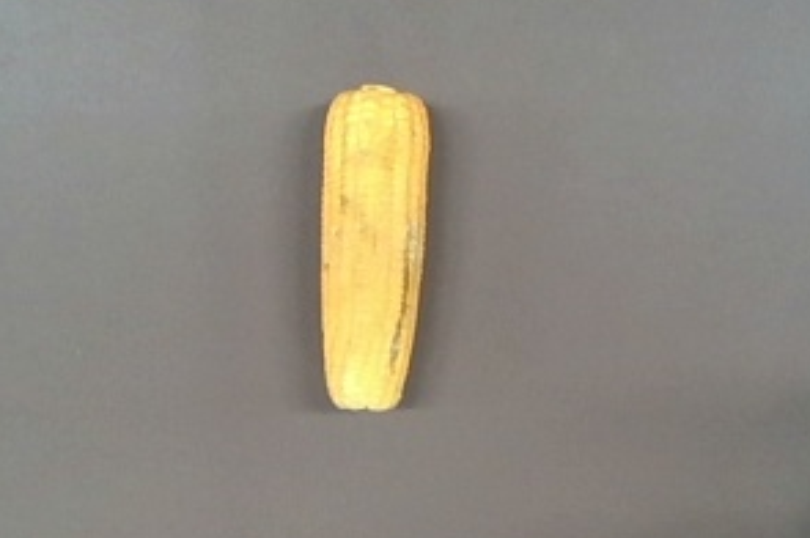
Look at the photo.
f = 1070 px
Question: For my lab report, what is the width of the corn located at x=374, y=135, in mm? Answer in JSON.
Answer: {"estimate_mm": 47}

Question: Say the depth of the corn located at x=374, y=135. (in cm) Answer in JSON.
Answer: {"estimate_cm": 48.9}

